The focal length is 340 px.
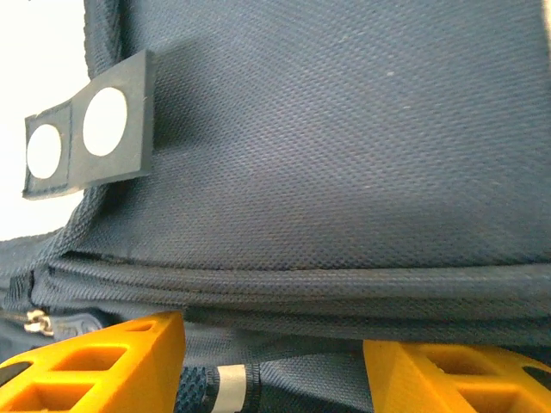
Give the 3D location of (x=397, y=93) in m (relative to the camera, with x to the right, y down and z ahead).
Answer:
(0.025, -0.022, 0.067)

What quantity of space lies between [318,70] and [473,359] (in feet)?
0.224

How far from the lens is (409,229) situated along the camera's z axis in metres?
0.067

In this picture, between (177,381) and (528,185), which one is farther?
(177,381)

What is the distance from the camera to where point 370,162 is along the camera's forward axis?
0.226ft

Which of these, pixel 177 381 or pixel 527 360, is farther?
pixel 177 381

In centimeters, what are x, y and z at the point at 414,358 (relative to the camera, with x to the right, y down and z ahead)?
(2.8, 3.0, 6.6)

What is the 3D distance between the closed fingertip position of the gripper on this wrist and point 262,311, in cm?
1.3

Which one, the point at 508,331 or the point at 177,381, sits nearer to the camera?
the point at 508,331

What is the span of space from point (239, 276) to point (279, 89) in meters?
0.045

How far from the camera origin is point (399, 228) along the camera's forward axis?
0.068 metres

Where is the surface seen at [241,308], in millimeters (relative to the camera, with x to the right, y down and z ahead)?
(-8, 26, 86)

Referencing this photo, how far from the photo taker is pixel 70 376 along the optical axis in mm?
60

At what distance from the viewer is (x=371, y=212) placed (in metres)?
0.069

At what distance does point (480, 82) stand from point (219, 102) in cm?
5.7

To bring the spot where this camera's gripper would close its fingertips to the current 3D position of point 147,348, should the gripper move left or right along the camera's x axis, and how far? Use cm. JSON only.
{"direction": "left", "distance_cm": 2.7}

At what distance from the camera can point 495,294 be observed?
62 millimetres

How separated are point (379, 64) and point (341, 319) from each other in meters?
0.056

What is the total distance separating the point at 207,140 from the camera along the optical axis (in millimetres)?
87

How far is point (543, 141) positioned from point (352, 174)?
0.113 ft

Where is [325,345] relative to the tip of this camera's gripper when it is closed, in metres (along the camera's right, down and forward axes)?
(0.013, 0.005, -0.001)

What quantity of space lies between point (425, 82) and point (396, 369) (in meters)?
0.060

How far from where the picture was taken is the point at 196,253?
89mm

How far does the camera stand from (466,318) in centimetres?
6.9
